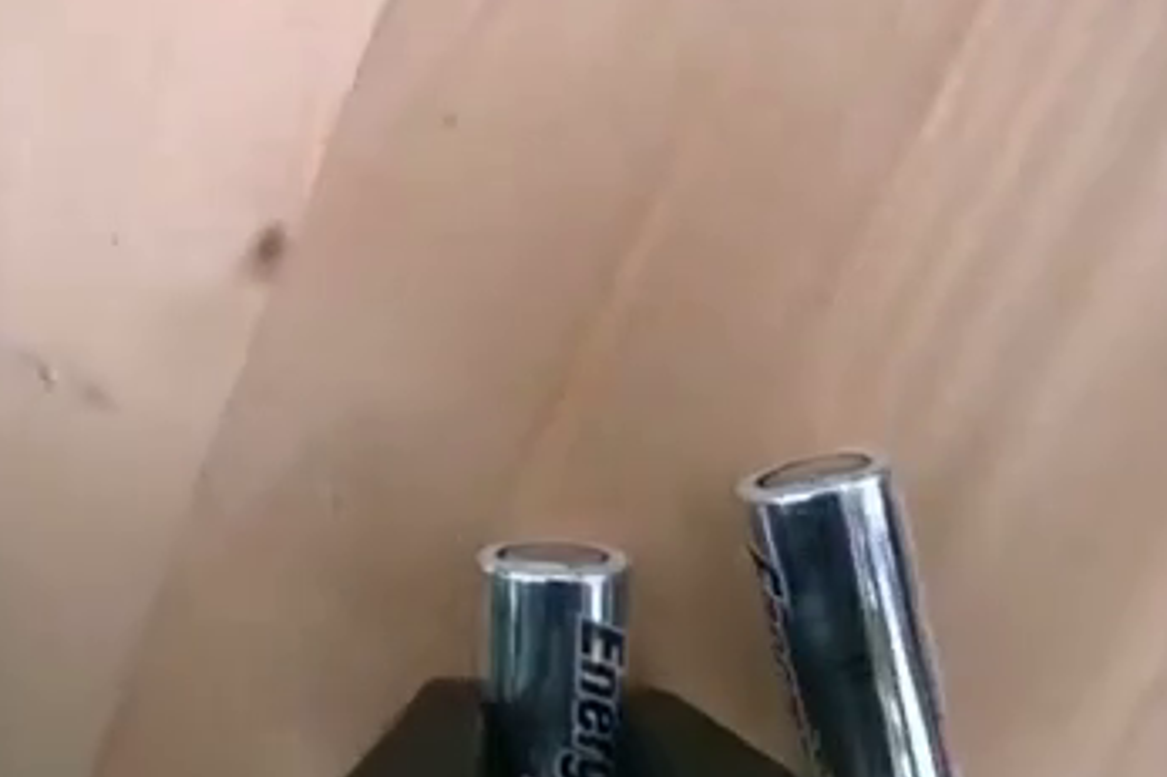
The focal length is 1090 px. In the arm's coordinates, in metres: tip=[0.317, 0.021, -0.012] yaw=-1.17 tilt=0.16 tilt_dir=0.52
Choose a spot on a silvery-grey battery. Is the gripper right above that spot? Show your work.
Silvery-grey battery: at (553, 681)
Where the gripper would land: (570, 728)
Offset right in the picture: about -0.002 m
Offset up in the picture: about 0.010 m
Picture right, in the arm's axes = (cos(yaw), sin(yaw)) = (cos(-1.17), sin(-1.17)) = (0.390, -0.921)
Picture up, in the arm's axes = (-sin(yaw), cos(yaw)) = (0.921, 0.390)
Move = offset right * picture right + offset up * picture up = -0.002 * (0.390, -0.921) + 0.010 * (0.921, 0.390) = (0.008, 0.006) m
Target = tip + move = (0.317, 0.021) + (0.008, 0.006) = (0.325, 0.027) m
Length of the move = sqrt(0.008^2 + 0.006^2) = 0.010 m
Lined up (within 0.02 m)? 0.010 < 0.02, so yes
